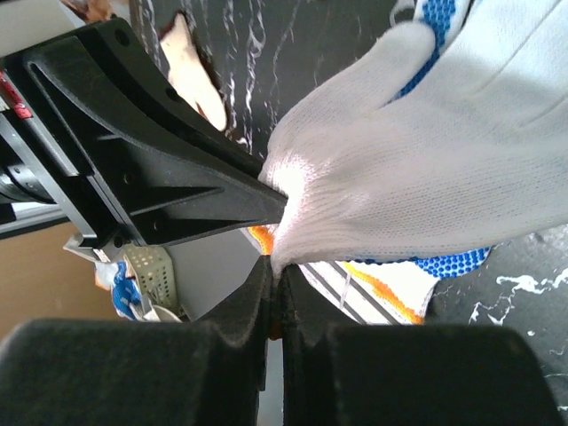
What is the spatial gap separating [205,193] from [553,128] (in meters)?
0.154

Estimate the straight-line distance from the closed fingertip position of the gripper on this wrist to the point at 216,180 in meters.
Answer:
0.049

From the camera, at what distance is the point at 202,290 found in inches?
26.52

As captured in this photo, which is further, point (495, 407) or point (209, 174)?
point (209, 174)

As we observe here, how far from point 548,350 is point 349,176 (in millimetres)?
151

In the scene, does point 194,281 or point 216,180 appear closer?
point 216,180

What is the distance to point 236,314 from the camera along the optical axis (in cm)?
8.2

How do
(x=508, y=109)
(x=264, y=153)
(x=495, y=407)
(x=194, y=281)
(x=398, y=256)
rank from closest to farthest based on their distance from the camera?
(x=495, y=407) < (x=398, y=256) < (x=508, y=109) < (x=264, y=153) < (x=194, y=281)

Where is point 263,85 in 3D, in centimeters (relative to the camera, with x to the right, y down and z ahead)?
(-2.0, -12.4, 32.9)

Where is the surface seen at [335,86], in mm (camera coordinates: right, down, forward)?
(26, -68, 182)

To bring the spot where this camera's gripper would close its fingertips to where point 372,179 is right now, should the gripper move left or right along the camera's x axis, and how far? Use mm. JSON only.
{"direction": "right", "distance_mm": 40}

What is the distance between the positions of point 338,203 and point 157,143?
0.267 feet

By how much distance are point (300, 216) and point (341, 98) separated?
74mm

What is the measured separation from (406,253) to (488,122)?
78 mm

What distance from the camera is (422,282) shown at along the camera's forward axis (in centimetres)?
23.4

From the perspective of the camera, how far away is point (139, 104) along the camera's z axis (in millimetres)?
159

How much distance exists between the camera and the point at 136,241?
182 millimetres

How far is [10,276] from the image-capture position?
0.854m

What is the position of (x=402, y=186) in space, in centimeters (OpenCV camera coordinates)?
(4.8, -1.2, 14.3)

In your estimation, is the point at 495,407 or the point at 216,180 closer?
the point at 495,407

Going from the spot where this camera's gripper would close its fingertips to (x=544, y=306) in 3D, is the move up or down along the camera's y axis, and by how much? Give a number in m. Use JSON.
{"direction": "down", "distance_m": 0.028}

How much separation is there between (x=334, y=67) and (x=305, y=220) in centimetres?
15.9

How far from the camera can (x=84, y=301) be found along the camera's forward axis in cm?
100.5

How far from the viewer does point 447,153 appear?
15.2 cm

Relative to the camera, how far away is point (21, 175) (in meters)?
0.174

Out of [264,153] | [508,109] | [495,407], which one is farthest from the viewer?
[264,153]

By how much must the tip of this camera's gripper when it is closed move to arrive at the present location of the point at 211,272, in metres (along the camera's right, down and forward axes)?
(-0.123, 0.077, 0.450)
